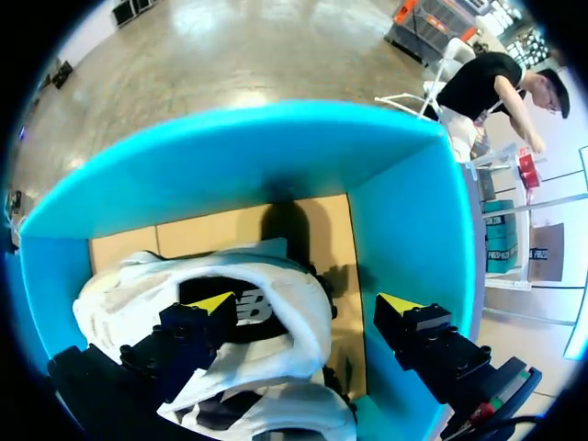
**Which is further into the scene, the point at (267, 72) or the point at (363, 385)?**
The point at (267, 72).

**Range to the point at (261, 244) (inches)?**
Approx. 7.1 inches.

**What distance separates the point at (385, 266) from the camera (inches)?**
Approx. 6.0 inches.

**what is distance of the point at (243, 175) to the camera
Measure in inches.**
Approx. 4.0 inches.

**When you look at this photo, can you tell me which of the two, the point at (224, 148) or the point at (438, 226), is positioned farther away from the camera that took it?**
The point at (438, 226).

